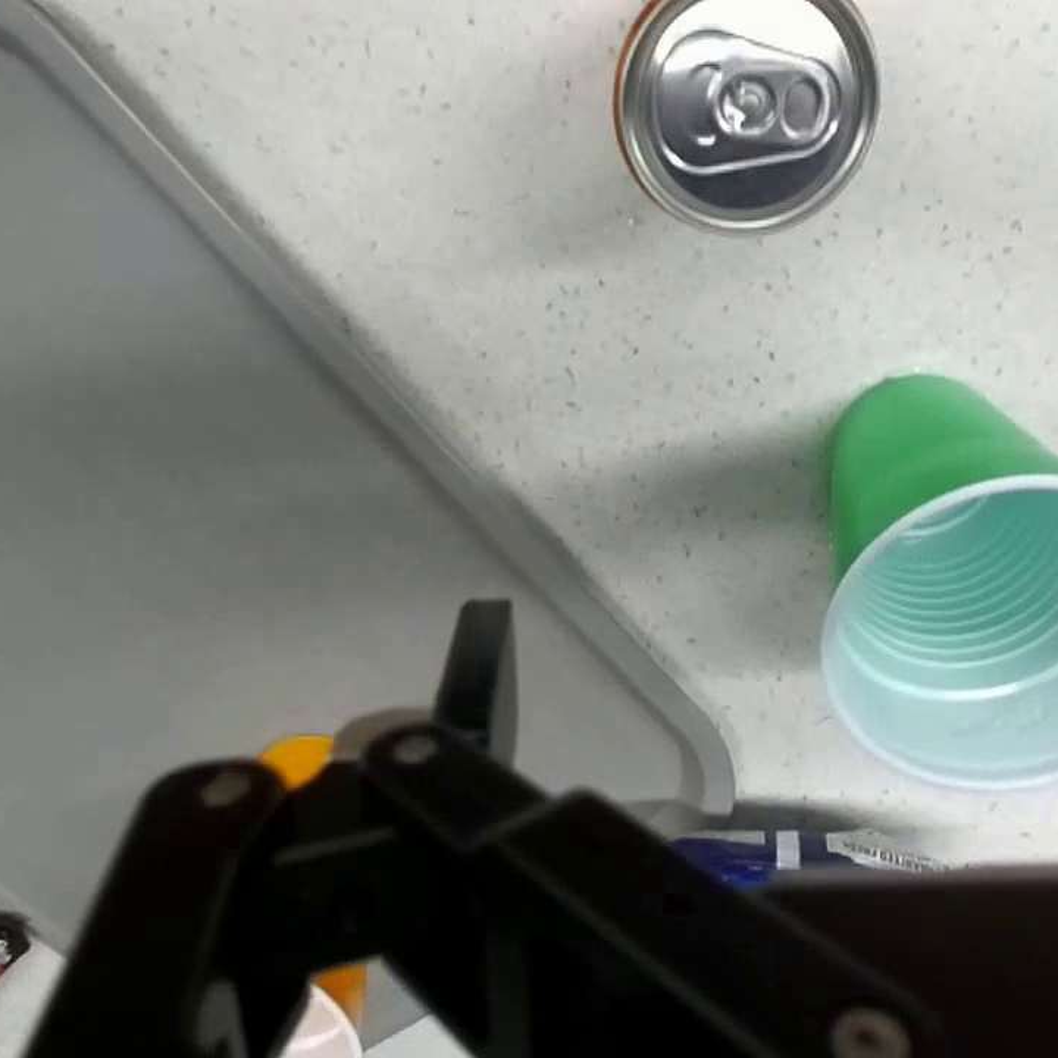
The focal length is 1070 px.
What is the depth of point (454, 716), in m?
0.124
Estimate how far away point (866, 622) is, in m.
0.318
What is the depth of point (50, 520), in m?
0.394
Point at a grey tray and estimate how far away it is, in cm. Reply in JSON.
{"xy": [80, 538], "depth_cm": 39.7}
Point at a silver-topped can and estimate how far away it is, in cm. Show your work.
Location: (745, 112)
Edges: (616, 116), (875, 116)
Span in the image = 875 - 616 = 259 px
True span: about 5.4 cm
Distance from the camera = focal length * true span / span in the image = 1070 * 5.4 / 259 = 22.3 cm
